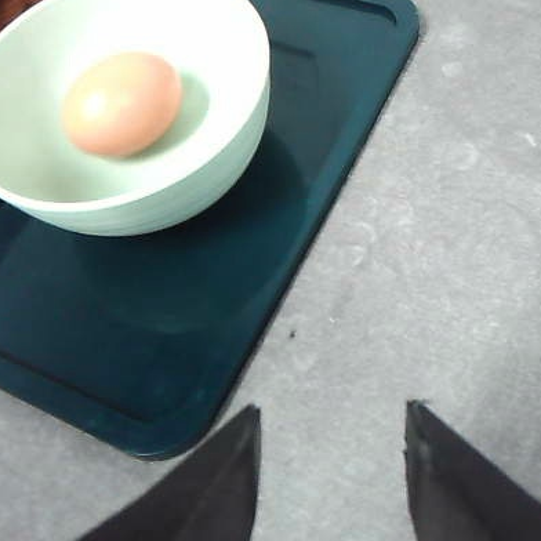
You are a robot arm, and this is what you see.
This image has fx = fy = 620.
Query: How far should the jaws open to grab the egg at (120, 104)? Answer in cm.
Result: 5.7 cm
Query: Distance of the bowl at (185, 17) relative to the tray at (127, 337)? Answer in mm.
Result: 152 mm
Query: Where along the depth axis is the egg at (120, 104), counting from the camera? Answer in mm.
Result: 279 mm
